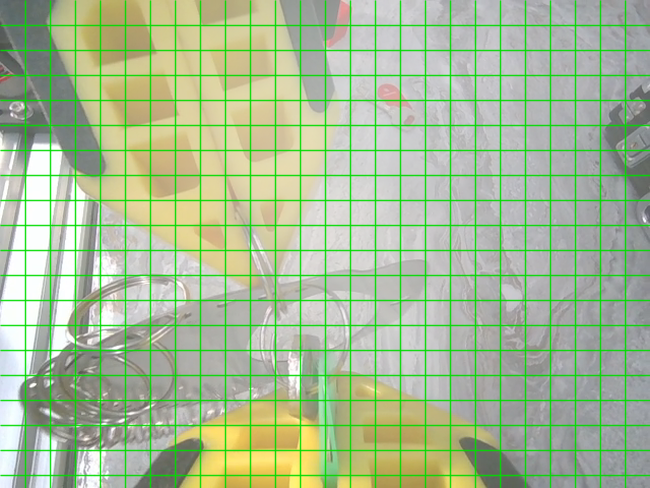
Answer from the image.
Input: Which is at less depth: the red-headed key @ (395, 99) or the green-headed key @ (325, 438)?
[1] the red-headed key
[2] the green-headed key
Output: 2
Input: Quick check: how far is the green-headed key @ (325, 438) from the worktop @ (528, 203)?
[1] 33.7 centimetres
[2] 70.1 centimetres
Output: 1
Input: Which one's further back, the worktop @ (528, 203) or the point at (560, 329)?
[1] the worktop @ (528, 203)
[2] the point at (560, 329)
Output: 1
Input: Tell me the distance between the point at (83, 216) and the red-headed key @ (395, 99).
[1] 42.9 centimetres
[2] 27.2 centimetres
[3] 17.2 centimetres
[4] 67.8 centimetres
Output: 2
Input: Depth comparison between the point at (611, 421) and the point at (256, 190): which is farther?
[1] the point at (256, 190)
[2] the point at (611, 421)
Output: 2
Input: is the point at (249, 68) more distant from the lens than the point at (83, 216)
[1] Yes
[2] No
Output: 2
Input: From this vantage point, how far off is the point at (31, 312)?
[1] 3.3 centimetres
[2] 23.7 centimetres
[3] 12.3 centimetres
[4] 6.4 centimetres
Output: 2
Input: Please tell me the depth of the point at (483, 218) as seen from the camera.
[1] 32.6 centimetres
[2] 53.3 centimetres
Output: 1
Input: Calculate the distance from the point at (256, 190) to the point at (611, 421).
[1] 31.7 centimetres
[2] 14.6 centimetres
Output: 1
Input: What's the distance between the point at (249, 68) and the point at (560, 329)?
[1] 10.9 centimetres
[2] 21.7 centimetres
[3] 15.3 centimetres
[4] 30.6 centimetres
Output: 4
